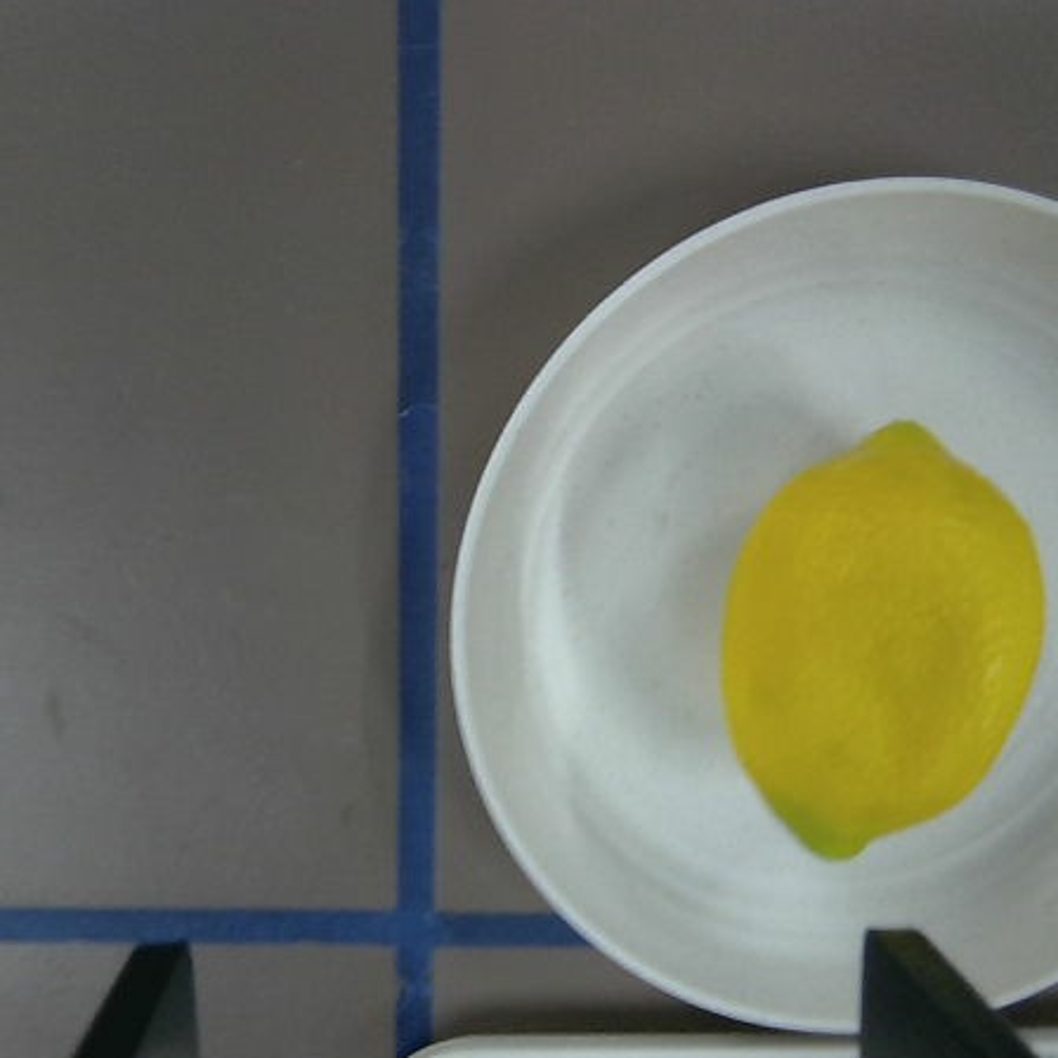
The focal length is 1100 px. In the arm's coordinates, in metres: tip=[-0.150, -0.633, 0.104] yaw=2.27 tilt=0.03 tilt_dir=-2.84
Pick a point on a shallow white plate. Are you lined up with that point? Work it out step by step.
Shallow white plate: pixel (971, 310)
Where the gripper would land: (487, 779)
Offset right in the image ≈ 0.115 m
Offset up in the image ≈ 0.107 m
Image right, in the arm's axes = (cos(yaw), sin(yaw)) = (cos(2.27), sin(2.27)) = (-0.644, 0.765)
Image up, in the arm's axes = (-sin(yaw), cos(yaw)) = (-0.765, -0.644)
Move = offset right · image right + offset up · image up = 0.115 · (-0.644, 0.765) + 0.107 · (-0.765, -0.644) = (-0.156, 0.019) m
Target = tip + move = (-0.150, -0.633) + (-0.156, 0.019) = (-0.306, -0.614) m
Length of the move = √((-0.156)² + 0.019²) = 0.157 m
Lined up (within 0.02 m)? 0.157 ≥ 0.02, so no
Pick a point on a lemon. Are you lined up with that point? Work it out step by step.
Lemon: pixel (884, 624)
Where the gripper would land: (487, 779)
Offset right in the image ≈ 0.077 m
Offset up in the image ≈ 0.040 m
Image right, in the arm's axes = (cos(yaw), sin(yaw)) = (cos(2.27), sin(2.27)) = (-0.644, 0.765)
Image up, in the arm's axes = (-sin(yaw), cos(yaw)) = (-0.765, -0.644)
Move = offset right · image right + offset up · image up = 0.077 · (-0.644, 0.765) + 0.040 · (-0.765, -0.644) = (-0.080, 0.033) m
Target = tip + move = (-0.150, -0.633) + (-0.080, 0.033) = (-0.230, -0.600) m
Length of the move = √((-0.080)² + 0.033²) = 0.087 m
Lined up (within 0.02 m)? 0.087 ≥ 0.02, so no
